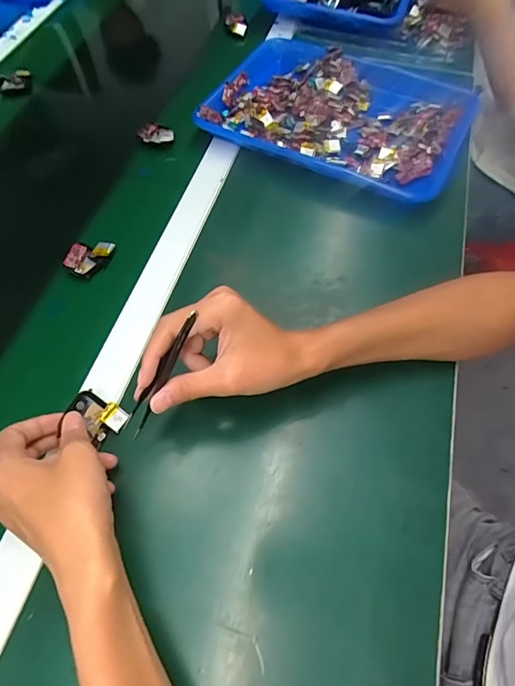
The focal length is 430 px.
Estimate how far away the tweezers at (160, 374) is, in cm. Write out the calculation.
Opposite edges: (195, 319), (135, 432)
Actual span across the view ~ 9.7 cm
Apparent span = sqrt((195 - 135)**2 + (432 - 319)**2) = 128 px
Distance from the camera = focal length * actual span / apparent span = 430 * 9.7 / 128 = 32.6 cm
